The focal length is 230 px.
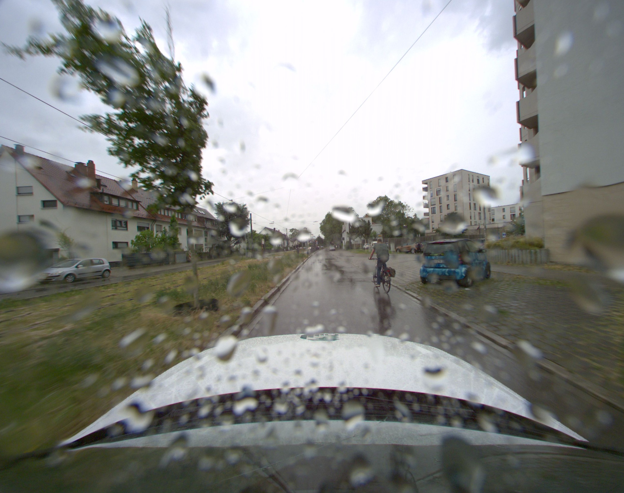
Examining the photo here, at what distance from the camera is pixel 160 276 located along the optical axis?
49.7ft

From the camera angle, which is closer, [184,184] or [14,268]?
[184,184]

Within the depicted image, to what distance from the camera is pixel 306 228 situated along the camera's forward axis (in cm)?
3897

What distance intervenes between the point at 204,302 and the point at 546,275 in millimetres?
10618

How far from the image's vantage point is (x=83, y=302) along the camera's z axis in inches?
314

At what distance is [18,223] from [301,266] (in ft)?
92.5

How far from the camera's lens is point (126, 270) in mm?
22882

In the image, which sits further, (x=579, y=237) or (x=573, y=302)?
(x=579, y=237)

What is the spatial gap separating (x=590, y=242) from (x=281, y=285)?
42.1 ft

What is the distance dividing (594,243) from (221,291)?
48.2 ft

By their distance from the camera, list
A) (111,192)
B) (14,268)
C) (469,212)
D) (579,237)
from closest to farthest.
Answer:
1. (579,237)
2. (14,268)
3. (111,192)
4. (469,212)

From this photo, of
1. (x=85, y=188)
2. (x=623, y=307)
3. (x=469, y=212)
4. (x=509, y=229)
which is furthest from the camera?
(x=469, y=212)

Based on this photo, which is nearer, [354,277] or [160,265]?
[354,277]

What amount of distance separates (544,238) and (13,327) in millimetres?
18731

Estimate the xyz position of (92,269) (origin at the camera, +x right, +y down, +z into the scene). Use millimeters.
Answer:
(-15218, 1610, 15841)

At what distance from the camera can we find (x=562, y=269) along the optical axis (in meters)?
9.21

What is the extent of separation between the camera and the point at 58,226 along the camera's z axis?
73.7ft

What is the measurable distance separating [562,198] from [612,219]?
1.74 metres

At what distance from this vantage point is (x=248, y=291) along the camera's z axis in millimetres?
7120

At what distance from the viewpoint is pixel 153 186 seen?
4765mm

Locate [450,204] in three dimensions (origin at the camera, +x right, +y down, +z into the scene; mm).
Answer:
(41784, -12627, 72543)

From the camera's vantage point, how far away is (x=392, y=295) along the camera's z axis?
6.89 m

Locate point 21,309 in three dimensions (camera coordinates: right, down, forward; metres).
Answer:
(-9.44, 2.04, 7.47)
